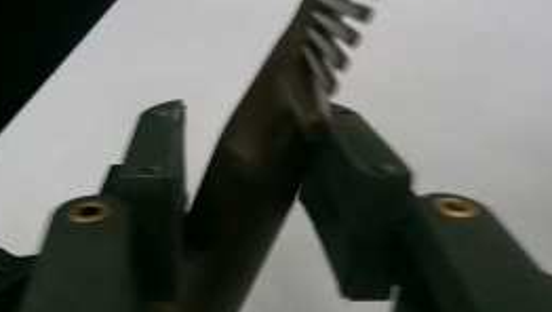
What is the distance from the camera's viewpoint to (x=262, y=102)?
97 millimetres

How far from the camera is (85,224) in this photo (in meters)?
0.068

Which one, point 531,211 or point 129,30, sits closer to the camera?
point 531,211

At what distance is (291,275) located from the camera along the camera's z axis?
7.99 inches

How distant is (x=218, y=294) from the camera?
0.094m

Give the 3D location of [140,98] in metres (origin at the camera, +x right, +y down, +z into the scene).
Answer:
(-0.094, -0.040, 0.306)

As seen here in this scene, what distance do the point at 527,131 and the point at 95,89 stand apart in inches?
10.86

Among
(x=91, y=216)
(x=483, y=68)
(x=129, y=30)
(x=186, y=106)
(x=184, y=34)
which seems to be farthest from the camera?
(x=129, y=30)

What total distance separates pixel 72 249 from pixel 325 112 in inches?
2.21

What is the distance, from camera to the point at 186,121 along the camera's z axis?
0.909 feet

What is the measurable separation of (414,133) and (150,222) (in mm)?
162

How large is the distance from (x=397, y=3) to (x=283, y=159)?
0.636 ft

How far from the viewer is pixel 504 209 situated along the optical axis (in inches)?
7.27

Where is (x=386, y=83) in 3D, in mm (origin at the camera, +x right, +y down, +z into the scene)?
(53, -36, 234)

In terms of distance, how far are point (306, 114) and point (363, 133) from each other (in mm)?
12

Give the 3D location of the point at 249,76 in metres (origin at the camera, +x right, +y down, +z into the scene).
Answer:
(-0.016, -0.047, 0.274)

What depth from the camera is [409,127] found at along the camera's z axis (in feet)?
0.713

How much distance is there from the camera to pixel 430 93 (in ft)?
0.728

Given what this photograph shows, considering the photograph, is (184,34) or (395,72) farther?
(184,34)

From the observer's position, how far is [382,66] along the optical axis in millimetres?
240

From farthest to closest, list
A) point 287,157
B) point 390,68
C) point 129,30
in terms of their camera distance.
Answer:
point 129,30 > point 390,68 > point 287,157

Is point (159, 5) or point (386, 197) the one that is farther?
point (159, 5)
